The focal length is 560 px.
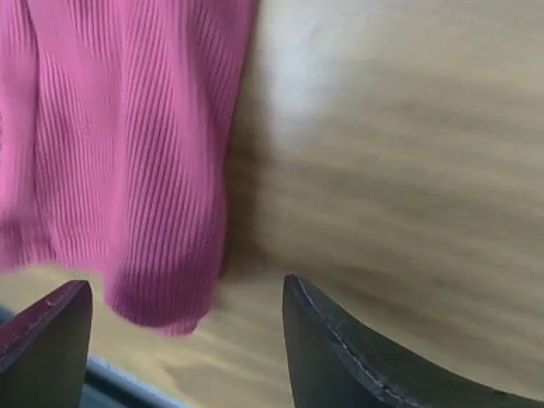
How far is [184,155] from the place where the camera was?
143 mm

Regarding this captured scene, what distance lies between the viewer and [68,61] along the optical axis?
158 millimetres

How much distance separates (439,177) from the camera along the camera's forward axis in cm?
13.8

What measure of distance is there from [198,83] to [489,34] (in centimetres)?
6.6

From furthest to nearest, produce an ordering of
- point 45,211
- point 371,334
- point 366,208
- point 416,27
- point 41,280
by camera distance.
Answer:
point 41,280
point 45,211
point 366,208
point 416,27
point 371,334

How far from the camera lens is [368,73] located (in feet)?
0.442

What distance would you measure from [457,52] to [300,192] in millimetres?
52

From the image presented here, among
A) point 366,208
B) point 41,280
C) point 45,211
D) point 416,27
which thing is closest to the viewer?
point 416,27

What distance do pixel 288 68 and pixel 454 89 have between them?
39 millimetres

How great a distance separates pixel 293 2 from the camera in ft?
0.444

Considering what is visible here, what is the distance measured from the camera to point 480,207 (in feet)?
0.447

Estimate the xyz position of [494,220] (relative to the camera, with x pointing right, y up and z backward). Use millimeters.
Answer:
(51, -4, -136)

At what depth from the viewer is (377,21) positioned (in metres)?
0.130

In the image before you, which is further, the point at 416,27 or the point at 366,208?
the point at 366,208

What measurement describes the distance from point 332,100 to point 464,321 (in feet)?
0.218

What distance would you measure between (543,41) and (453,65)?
0.017 m

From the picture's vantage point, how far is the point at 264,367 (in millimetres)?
186

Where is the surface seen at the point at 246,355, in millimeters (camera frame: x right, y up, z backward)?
(-9, -51, -188)

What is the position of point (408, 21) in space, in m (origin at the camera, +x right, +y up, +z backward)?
(0.030, 0.040, -0.127)

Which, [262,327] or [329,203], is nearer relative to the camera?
[329,203]

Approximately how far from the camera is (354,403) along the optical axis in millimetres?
81

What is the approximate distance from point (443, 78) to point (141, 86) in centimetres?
7.2

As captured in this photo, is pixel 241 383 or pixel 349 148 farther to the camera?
pixel 241 383
